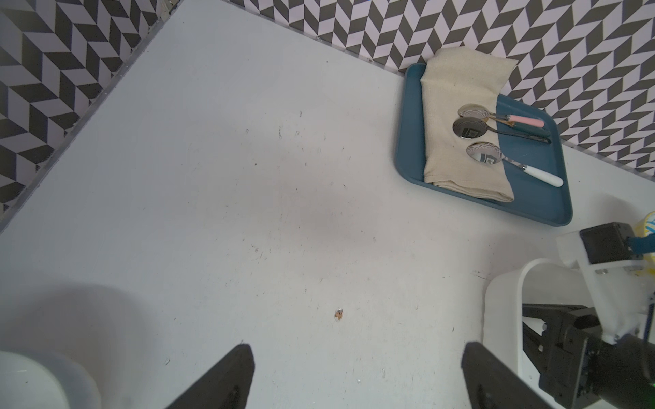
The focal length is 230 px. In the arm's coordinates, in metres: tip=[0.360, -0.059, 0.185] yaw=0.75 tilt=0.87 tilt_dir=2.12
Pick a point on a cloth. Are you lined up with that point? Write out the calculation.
Cloth: at (465, 77)
Spot straight below the gripper: (301, 320)
Offset right in the picture ≈ 0.251 m
Offset up in the picture ≈ 0.351 m
Picture right, in the arm's axes = (cos(yaw), sin(yaw)) = (cos(0.75), sin(0.75)) = (0.732, 0.682)
Picture up, in the arm's axes = (-sin(yaw), cos(yaw)) = (-0.682, 0.732)
Move = offset right × picture right + offset up × picture up = 0.251 × (0.732, 0.682) + 0.351 × (-0.682, 0.732) = (-0.056, 0.428) m
New position = tip + move = (0.360, -0.059) + (-0.056, 0.428) = (0.304, 0.369) m
Length of the move = √((-0.056)² + 0.428²) = 0.432 m
Lined up (within 0.02 m)? 0.432 ≥ 0.02, so no
